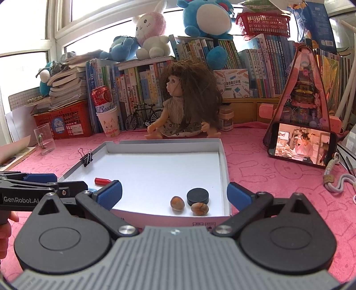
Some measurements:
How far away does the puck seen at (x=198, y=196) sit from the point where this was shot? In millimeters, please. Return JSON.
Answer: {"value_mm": 237}
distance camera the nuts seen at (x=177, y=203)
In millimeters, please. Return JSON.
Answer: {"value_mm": 223}
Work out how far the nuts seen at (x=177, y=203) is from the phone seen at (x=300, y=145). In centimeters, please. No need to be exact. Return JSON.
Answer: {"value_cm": 28}
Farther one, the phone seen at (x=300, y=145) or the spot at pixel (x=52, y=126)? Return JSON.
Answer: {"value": "spot at pixel (x=52, y=126)"}
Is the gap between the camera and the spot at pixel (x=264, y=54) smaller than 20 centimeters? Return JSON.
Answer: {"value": false}
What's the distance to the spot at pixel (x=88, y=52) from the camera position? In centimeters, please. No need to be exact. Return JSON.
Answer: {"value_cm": 54}
